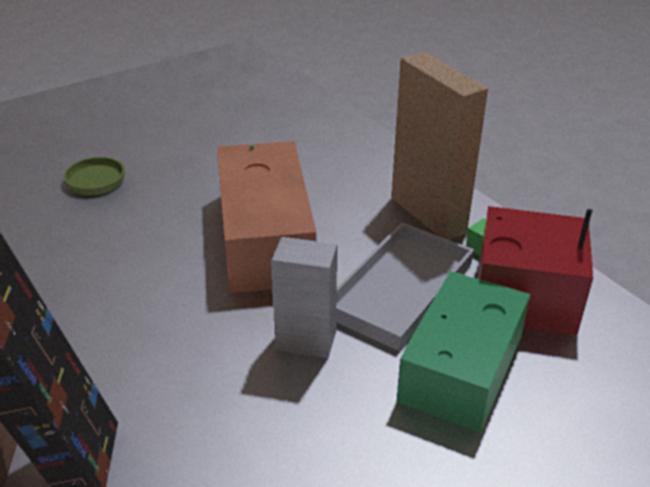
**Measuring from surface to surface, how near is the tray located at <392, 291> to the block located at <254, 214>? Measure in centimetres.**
roughly 3.1 centimeters

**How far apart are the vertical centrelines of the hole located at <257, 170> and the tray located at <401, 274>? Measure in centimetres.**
roughly 19.4 centimeters

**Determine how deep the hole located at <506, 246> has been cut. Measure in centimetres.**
roughly 0.4 centimeters

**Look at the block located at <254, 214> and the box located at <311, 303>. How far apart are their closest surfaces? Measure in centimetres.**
roughly 5.6 centimeters

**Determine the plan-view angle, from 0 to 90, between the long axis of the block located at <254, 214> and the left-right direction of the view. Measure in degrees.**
roughly 81 degrees

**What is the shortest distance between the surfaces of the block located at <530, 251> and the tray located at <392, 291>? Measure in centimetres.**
roughly 0.7 centimeters

